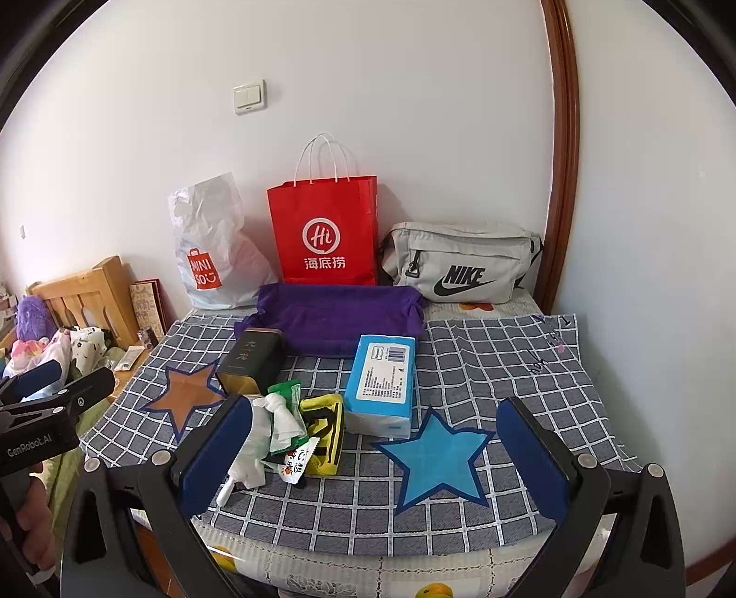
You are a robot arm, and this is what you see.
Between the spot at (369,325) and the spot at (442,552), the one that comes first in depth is the spot at (442,552).
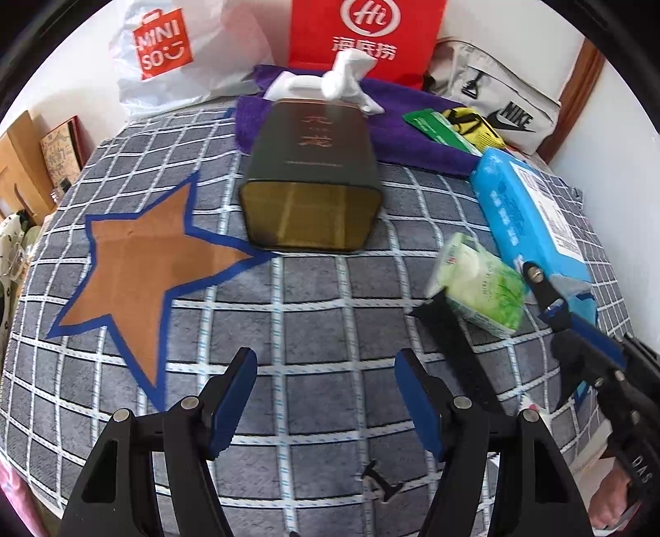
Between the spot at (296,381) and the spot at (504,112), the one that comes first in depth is the spot at (296,381).
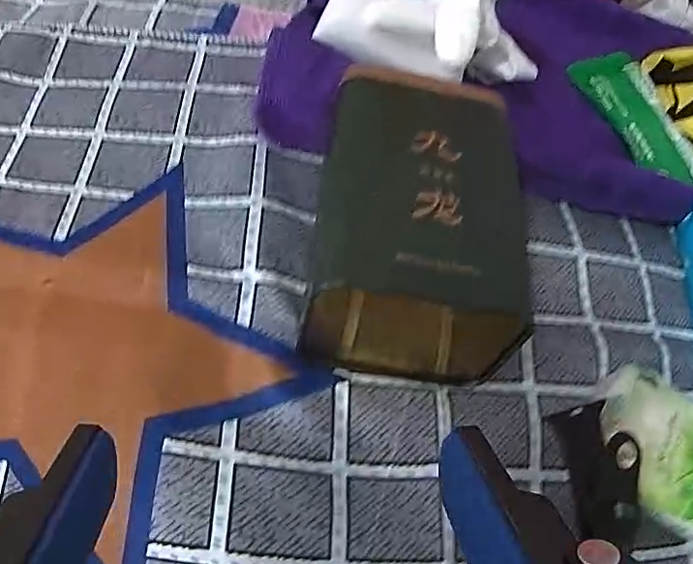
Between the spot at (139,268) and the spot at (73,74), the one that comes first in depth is the spot at (139,268).
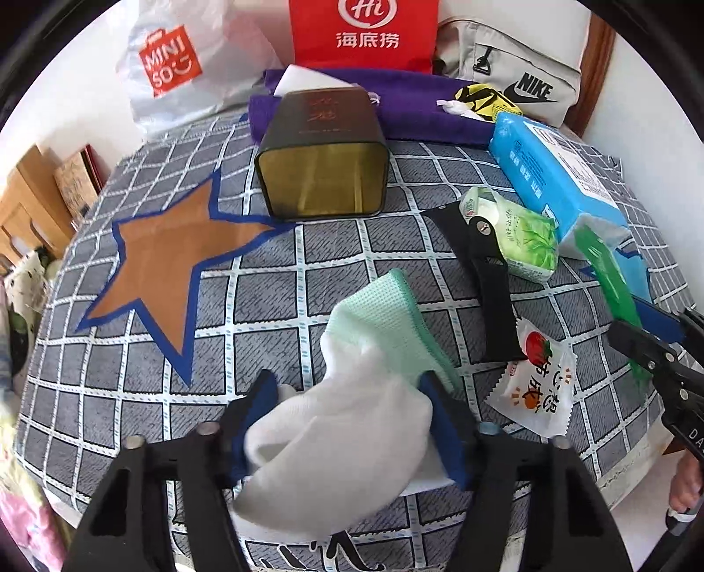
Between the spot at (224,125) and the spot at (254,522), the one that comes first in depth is the spot at (254,522).
